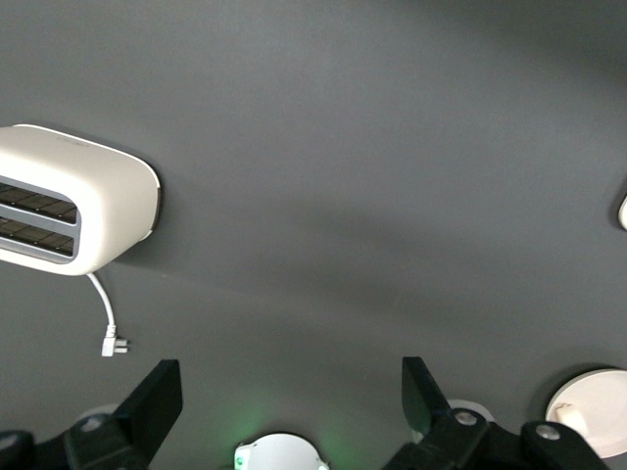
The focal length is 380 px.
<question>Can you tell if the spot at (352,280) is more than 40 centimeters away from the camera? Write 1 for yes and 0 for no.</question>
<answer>1</answer>
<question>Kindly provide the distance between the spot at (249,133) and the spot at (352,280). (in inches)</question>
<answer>That's roughly 10.9 inches.</answer>
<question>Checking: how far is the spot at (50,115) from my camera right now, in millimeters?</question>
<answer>540 millimeters, roughly.</answer>
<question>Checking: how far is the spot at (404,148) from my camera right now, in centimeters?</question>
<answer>Somewhere near 54.7 centimeters.</answer>
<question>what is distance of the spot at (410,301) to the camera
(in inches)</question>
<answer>Approximately 24.7 inches.</answer>
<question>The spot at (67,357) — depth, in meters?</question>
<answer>Looks like 0.682 meters.</answer>
